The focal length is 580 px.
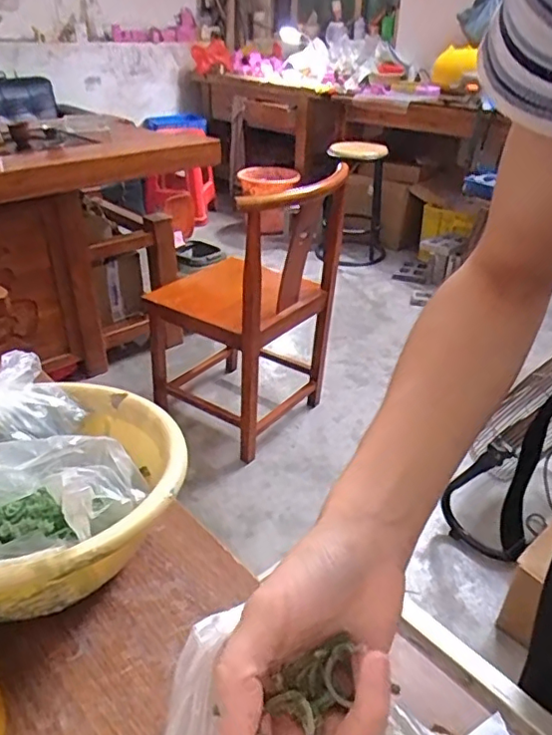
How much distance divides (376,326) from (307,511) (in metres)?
1.054

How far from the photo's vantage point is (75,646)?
1.246ft

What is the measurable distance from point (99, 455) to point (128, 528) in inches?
2.76

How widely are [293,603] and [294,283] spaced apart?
4.378 ft

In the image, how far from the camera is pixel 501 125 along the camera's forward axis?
96.25 inches

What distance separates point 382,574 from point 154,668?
19.1 cm

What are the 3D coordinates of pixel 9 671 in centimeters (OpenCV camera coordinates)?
(-16.8, 19.2, 36.2)

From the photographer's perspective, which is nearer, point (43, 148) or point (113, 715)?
point (113, 715)

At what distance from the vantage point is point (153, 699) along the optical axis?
0.350 metres

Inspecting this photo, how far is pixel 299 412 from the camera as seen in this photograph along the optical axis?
1.836m

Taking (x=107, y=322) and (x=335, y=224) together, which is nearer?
(x=335, y=224)

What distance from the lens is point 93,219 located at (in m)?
1.964

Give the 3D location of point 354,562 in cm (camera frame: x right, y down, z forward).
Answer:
(3.5, 8.6, 25.4)

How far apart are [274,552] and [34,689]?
108.3 centimetres

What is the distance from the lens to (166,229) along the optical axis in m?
2.014

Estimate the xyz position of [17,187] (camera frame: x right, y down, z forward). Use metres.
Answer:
(-0.695, -0.483, 1.545)

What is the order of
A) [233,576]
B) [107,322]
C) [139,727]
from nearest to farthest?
[139,727] < [233,576] < [107,322]

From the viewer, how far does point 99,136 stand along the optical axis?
190.9cm

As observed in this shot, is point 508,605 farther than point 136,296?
No

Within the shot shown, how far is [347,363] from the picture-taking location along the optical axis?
2.150m

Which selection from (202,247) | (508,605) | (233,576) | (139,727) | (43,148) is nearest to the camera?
(139,727)

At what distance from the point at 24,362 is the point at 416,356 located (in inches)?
13.65

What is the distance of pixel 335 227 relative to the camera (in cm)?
154.2
